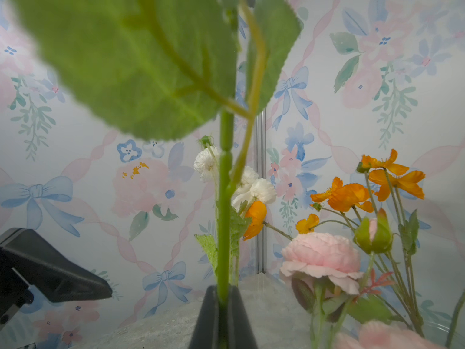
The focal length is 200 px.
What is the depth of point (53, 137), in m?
0.493
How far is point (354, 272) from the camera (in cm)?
16.2
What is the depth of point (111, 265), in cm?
58.7
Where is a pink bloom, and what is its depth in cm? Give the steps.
Pixel: (317, 254)
Edge pixels: (318, 277), (330, 234)
Size in pixels = sqrt((330 - 318)**2 + (277 - 234)**2) = 45 px
Real size ~ 3.8 cm
Depth = focal length * real size / size in pixels = 200 * 3.8 / 45 = 16.9 cm
